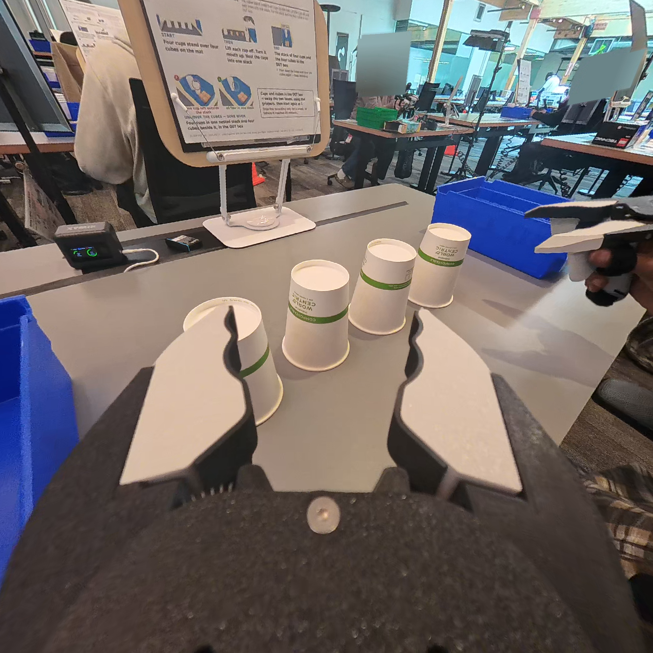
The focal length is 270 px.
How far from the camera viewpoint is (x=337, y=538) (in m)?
0.046

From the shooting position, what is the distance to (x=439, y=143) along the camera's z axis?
2.593m

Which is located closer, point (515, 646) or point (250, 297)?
point (515, 646)

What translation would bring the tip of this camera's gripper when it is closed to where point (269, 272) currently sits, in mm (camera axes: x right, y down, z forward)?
(-102, -88, 352)

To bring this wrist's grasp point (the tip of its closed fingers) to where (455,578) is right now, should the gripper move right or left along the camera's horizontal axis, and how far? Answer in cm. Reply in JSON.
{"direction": "right", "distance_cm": 2.1}

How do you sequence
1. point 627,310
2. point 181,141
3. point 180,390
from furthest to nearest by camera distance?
point 627,310, point 181,141, point 180,390

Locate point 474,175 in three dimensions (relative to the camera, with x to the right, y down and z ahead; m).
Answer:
(2.001, -2.042, 3.701)

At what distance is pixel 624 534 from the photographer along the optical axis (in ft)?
0.884

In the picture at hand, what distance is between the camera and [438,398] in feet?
0.255

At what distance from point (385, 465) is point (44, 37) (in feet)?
20.463

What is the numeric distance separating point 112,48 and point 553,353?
4.603ft

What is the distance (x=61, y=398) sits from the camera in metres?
0.245

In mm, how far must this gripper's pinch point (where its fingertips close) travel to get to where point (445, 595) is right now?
116

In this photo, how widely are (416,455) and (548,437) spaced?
0.033 meters

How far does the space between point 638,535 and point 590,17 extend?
7.727 metres

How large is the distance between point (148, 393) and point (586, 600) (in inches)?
3.94

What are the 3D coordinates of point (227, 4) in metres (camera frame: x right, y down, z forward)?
(-0.145, -0.470, 0.400)

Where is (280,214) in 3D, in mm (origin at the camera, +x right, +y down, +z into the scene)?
(-116, -281, 689)

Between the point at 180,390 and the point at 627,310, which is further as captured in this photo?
the point at 627,310

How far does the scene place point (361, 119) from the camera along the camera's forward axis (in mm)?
2363

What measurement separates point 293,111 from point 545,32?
7.488m

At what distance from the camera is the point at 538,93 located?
4013mm

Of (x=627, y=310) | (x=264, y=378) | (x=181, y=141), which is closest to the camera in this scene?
(x=264, y=378)

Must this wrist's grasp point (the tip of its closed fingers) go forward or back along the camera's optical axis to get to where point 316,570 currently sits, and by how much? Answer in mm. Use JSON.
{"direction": "back", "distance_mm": 101}

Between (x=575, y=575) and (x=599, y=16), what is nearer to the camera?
(x=575, y=575)

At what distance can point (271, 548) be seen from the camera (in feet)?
0.147

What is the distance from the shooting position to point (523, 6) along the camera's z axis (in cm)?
486.1
